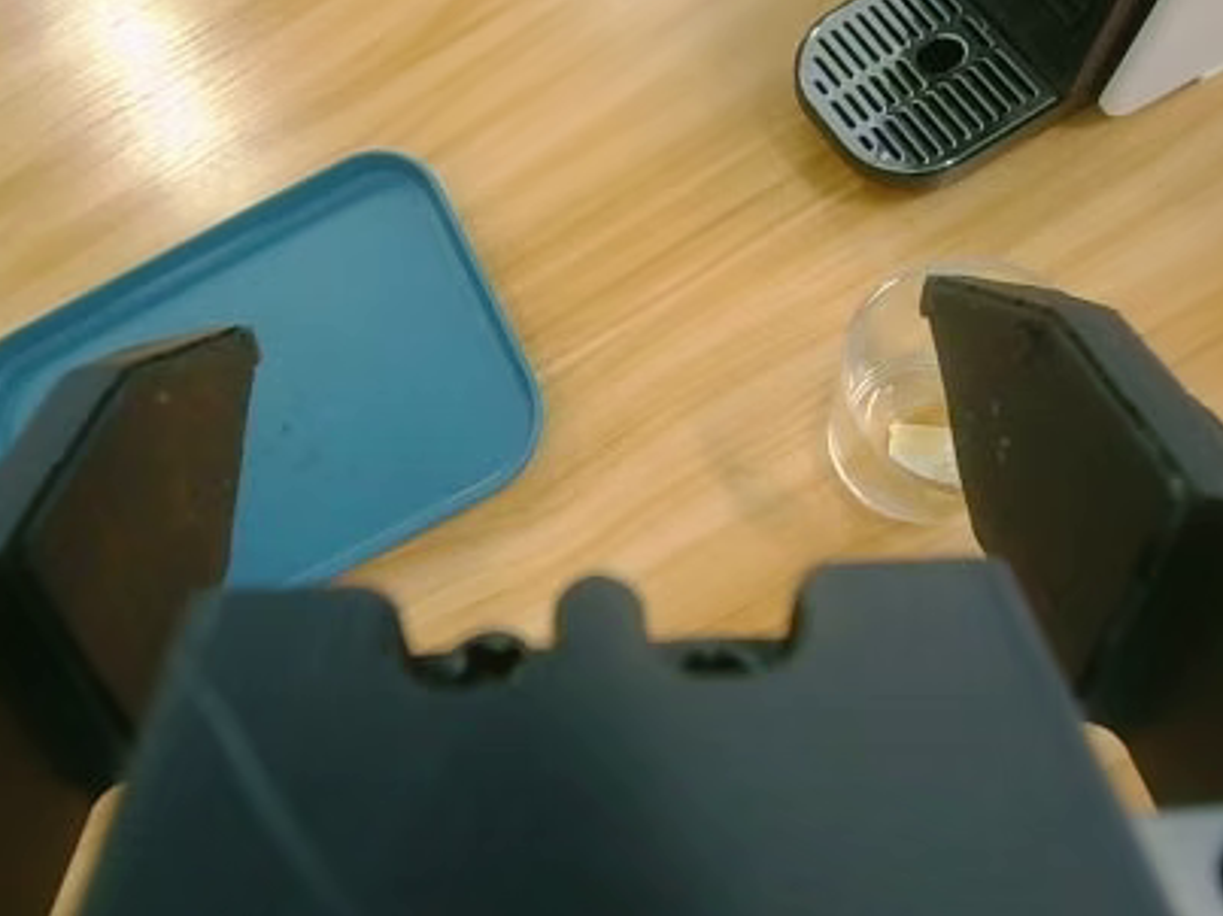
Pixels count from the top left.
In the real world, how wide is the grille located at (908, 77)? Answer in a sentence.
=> The width across the grille located at (908, 77) works out to 7.4 centimeters.
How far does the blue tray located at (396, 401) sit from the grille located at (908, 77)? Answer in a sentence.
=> The estimated distance from the blue tray located at (396, 401) to the grille located at (908, 77) is 24.3 centimeters.
